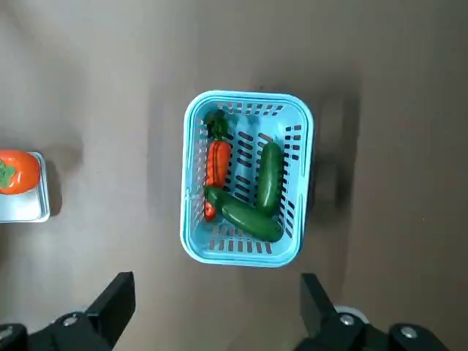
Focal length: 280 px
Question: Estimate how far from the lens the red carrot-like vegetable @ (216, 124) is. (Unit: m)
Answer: Looks like 0.553 m.

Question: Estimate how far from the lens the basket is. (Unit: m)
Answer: Looks like 0.571 m.

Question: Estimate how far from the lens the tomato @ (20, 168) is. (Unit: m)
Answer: Looks like 0.510 m.

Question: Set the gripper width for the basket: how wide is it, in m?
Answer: I'd put it at 0.197 m.

